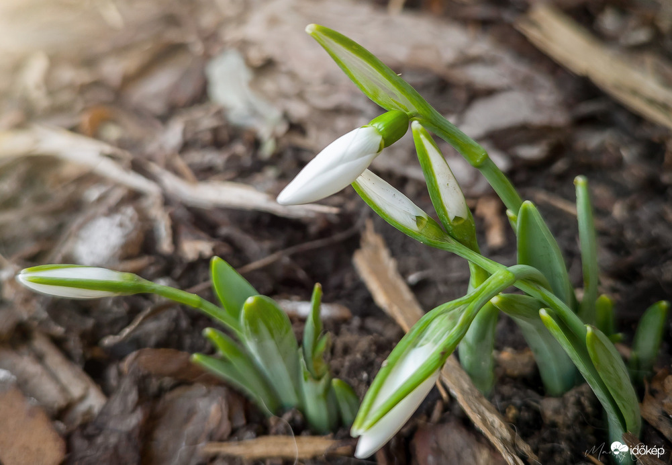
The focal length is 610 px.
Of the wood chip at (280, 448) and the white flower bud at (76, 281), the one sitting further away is the wood chip.
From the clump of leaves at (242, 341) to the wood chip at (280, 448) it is one inch.
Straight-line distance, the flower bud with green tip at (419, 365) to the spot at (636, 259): four inches.
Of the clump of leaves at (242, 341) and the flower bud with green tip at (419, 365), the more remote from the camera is the clump of leaves.
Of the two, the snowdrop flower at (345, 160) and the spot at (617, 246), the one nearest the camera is the snowdrop flower at (345, 160).
